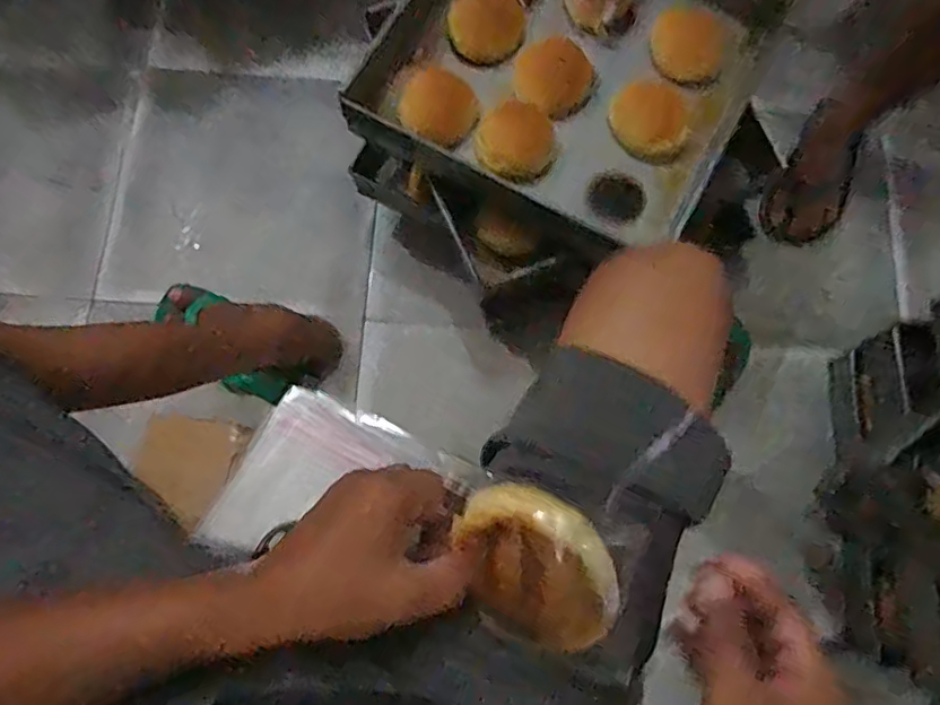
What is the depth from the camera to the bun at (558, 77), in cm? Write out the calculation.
Edges: (520, 53), (589, 96)
Physical size across the view: about 9.9 cm
Size in pixels = sqrt((589 - 520)^2 + (96 - 53)^2) = 81 px
Focal length: about 640 px
Depth = focal length * physical size / size in pixels = 640 * 9.9 / 81 = 78.2 cm
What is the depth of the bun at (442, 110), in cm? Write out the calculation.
Edges: (403, 83), (473, 127)
Physical size across the view: about 9.9 cm
Size in pixels = sqrt((473 - 403)^2 + (127 - 83)^2) = 83 px
Depth = focal length * physical size / size in pixels = 640 * 9.9 / 83 = 76.3 cm
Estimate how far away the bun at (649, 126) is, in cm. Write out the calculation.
Edges: (653, 79), (653, 163)
Physical size across the view: about 10.0 cm
Size in pixels = 163 - 79 = 84 px
Depth = focal length * physical size / size in pixels = 640 * 10.0 / 84 = 76.2 cm
